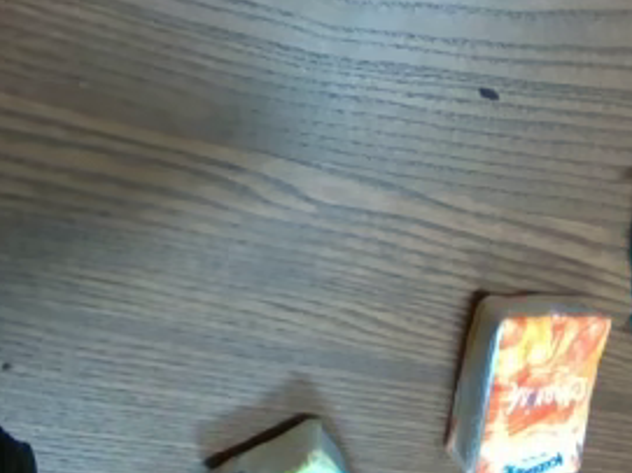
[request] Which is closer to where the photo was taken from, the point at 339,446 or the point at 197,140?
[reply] The point at 197,140.
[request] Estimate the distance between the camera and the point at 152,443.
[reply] 30.4 centimeters.
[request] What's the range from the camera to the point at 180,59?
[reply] 26.2 centimeters.
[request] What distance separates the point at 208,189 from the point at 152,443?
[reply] 10.4 centimeters.
